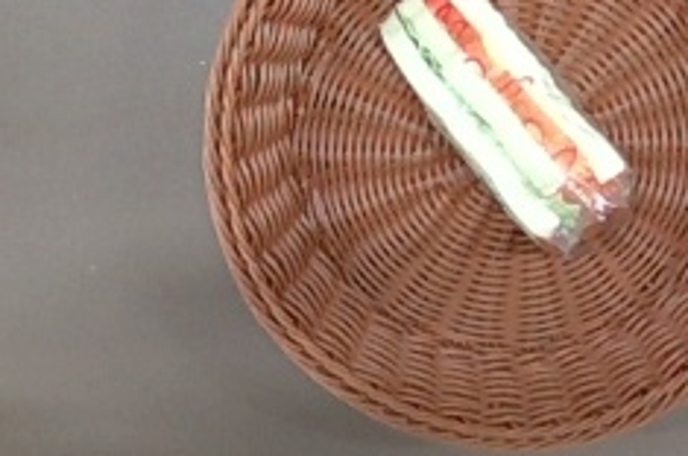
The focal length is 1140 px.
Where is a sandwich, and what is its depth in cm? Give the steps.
Pixel: (502, 97)
Opposite edges: (454, 146), (549, 67)
Span in the image = sqrt((549 - 454)^2 + (146 - 67)^2) = 124 px
True span ≈ 5.2 cm
Distance from the camera = focal length * true span / span in the image = 1140 * 5.2 / 124 = 47.8 cm
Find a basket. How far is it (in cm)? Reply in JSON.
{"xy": [300, 217], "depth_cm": 57.9}
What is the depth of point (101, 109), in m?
0.584
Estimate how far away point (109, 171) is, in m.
0.592
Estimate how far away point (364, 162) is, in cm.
57.7
